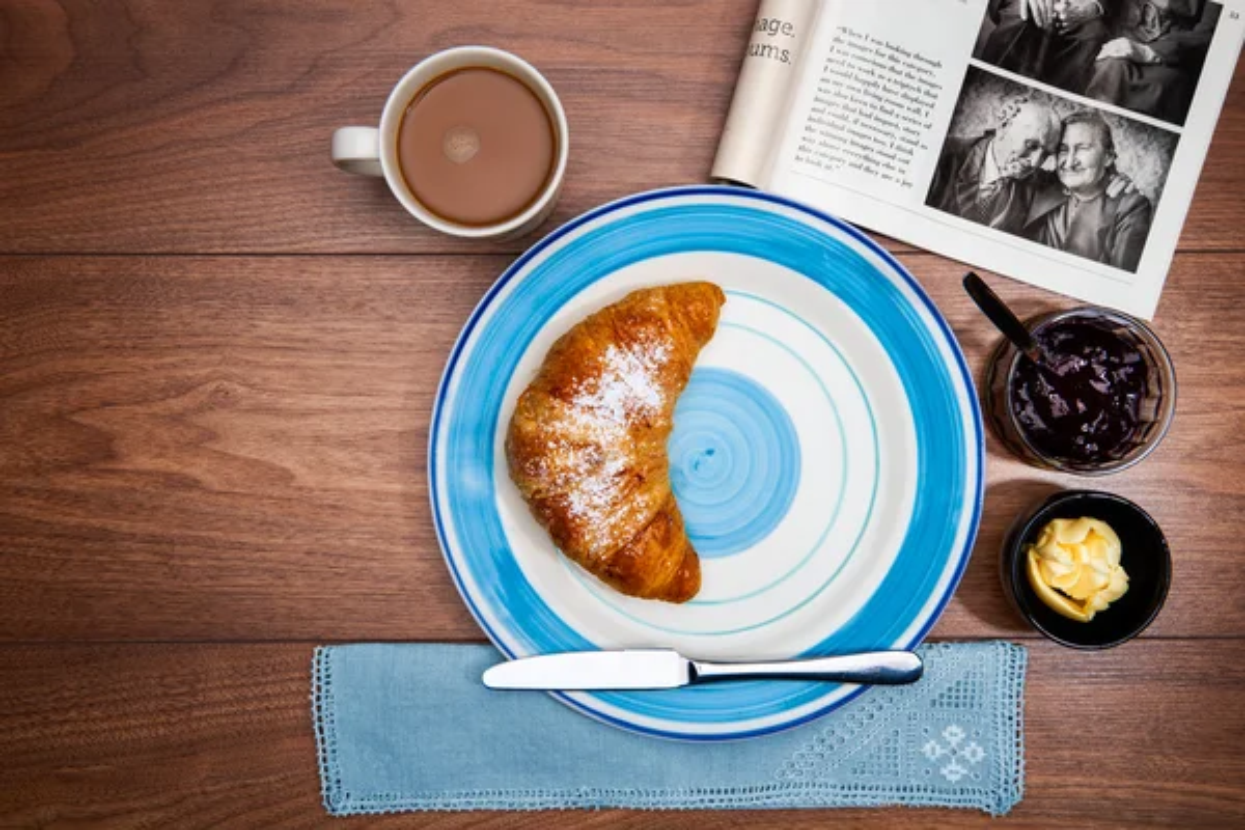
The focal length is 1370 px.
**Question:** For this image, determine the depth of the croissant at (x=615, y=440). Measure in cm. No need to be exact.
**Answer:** The croissant at (x=615, y=440) sits about 65cm away.

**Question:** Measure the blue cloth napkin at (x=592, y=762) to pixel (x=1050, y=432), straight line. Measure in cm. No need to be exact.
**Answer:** Straight line: 28cm.

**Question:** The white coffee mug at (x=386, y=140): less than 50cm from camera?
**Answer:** no

